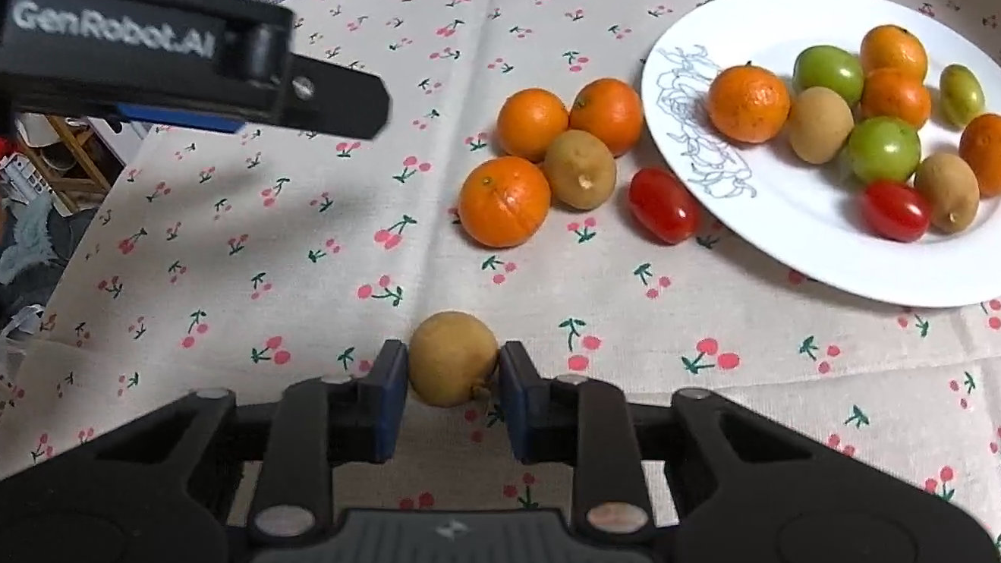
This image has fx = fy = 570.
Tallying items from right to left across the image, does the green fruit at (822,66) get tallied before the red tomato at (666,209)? yes
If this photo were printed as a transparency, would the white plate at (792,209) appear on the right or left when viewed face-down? left
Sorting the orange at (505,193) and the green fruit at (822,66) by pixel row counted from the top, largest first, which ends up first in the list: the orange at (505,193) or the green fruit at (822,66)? the orange
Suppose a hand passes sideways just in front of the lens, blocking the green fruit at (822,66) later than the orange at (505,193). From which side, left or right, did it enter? left
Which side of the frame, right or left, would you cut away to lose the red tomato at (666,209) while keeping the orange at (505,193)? right
